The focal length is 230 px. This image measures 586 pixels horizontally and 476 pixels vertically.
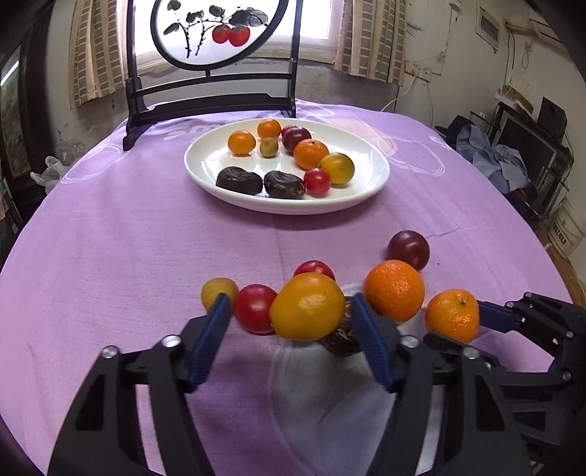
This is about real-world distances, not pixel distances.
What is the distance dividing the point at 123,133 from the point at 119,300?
1.472ft

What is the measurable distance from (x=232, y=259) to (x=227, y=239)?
24mm

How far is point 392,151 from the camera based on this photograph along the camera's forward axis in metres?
0.356

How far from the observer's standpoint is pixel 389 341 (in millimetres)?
76

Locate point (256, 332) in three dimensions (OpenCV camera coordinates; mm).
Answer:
(-21, 58, 133)

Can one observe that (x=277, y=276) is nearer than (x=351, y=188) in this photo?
Yes

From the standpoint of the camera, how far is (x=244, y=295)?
0.440ft

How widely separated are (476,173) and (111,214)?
0.670 meters

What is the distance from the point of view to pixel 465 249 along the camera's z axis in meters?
0.210

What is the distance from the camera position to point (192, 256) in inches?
7.00

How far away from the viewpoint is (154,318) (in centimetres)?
13.6

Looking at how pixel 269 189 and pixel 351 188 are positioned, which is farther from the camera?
pixel 351 188

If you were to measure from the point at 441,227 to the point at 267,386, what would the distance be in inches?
10.06

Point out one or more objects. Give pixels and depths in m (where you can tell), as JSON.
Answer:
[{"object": "white plate", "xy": [285, 209], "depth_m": 0.187}, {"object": "round painted screen", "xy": [212, 106], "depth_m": 0.387}, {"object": "yellow-orange fruit", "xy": [307, 305], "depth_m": 0.108}, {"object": "red tomato", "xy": [256, 309], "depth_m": 0.129}, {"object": "small yellow fruit", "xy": [217, 288]}]

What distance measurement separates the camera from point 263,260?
0.594ft

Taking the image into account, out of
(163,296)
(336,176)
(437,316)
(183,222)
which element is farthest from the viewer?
(336,176)

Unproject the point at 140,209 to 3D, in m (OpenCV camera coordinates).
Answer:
(-0.168, -0.035, 0.211)

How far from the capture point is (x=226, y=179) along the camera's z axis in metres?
0.195
